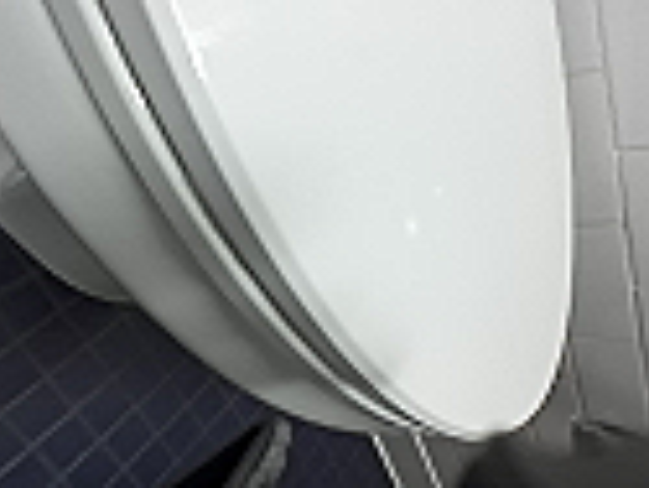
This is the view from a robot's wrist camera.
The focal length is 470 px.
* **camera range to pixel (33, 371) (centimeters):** 50.5
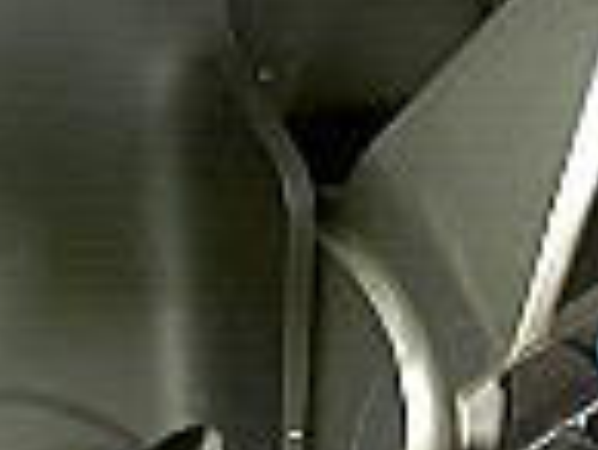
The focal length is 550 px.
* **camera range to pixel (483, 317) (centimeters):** 15.3
